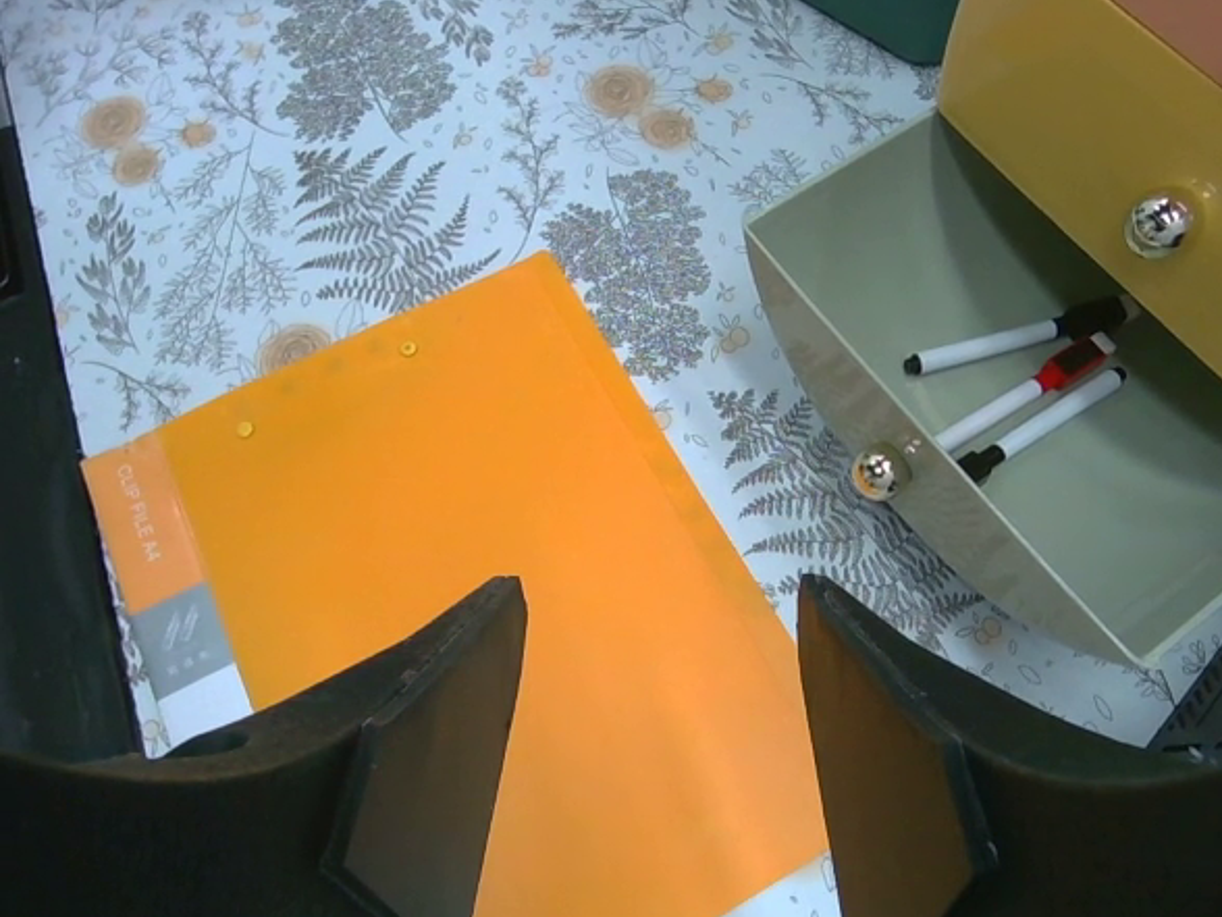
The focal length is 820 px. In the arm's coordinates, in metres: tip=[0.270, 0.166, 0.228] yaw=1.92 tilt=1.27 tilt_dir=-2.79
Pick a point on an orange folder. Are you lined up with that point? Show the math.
Orange folder: pixel (468, 441)
Going straight down, the gripper lands at: (679, 728)
Error right in the picture ~ -0.099 m
Error up in the picture ~ 0.132 m
Picture right, in the arm's axes = (cos(yaw), sin(yaw)) = (cos(1.92), sin(1.92)) = (-0.342, 0.940)
Picture up, in the arm's axes = (-sin(yaw), cos(yaw)) = (-0.940, -0.342)
Move = error right * picture right + error up * picture up = -0.099 * (-0.342, 0.940) + 0.132 * (-0.940, -0.342) = (-0.090, -0.138) m
New position = tip + move = (0.270, 0.166) + (-0.090, -0.138) = (0.180, 0.028) m
Distance to move = sqrt((-0.090)**2 + (-0.138)**2) = 0.165 m
Lined up (within 0.02 m)? 0.165 >= 0.02, so no
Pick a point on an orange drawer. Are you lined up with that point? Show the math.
Orange drawer: pixel (1216, 23)
Going straight down, the gripper lands at: (679, 728)
Error right in the picture ~ 0.155 m
Error up in the picture ~ 0.167 m
Picture right, in the arm's axes = (cos(yaw), sin(yaw)) = (cos(1.92), sin(1.92)) = (-0.342, 0.940)
Picture up, in the arm's axes = (-sin(yaw), cos(yaw)) = (-0.940, -0.342)
Move = error right * picture right + error up * picture up = 0.155 * (-0.342, 0.940) + 0.167 * (-0.940, -0.342) = (-0.210, 0.089) m
New position = tip + move = (0.270, 0.166) + (-0.210, 0.089) = (0.060, 0.255) m
Distance to move = sqrt((-0.210)**2 + 0.089**2) = 0.228 m
Lined up (within 0.02 m)? 0.228 >= 0.02, so no
